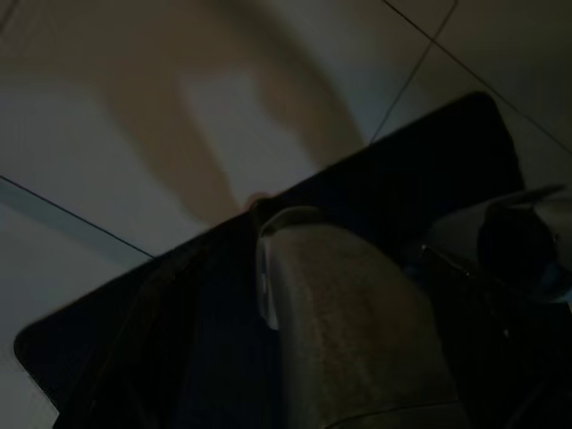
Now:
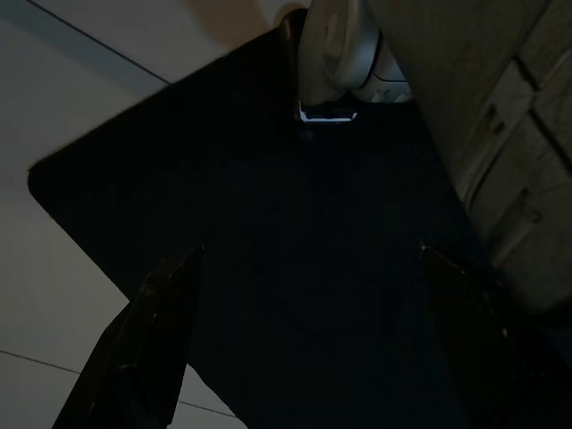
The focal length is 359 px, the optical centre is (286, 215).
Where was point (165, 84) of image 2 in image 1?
[150, 258]
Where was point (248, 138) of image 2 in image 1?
[221, 300]
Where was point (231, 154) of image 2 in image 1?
[205, 314]
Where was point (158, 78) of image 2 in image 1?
[144, 253]
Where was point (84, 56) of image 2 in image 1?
[83, 238]
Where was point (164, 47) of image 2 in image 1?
[151, 229]
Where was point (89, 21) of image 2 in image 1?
[90, 212]
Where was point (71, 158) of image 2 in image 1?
[62, 323]
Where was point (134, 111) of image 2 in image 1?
[122, 281]
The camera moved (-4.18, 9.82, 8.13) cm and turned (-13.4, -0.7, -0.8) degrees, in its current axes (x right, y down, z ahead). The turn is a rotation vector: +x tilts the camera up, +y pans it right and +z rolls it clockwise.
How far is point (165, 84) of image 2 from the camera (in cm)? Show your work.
Match in image 1: (150, 258)
Lens distortion: small
With the camera's turn undone = (150, 258) rotated by (13.4, 0.7, 0.8) degrees = (155, 172)
Disparity in y = 172 - 84 = 88 px
Pixels from centre = 172 - 215 = -43 px
Depth = (focal length * move down - pixels from centre * move ahead) / disparity = (359 * 9.82 - (-43) * 8.13) / 88 = (3525.38 - (-349.59)) / 88 = 3874.97 / 88 = 44.0 cm
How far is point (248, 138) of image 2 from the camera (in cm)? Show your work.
Match in image 1: (221, 300)
Lens distortion: small
With the camera's turn undone = (221, 300) rotated by (13.4, 0.7, 0.8) degrees = (227, 214)
Disparity in y = 214 - 138 = 76 px
Pixels from centre = 214 - 215 = -1 px
Depth = (focal length * move down - pixels from centre * move ahead) / disparity = (359 * 9.82 - (-1) * 8.13) / 76 = (3525.38 - (-8.13)) / 76 = 3533.51 / 76 = 46.5 cm
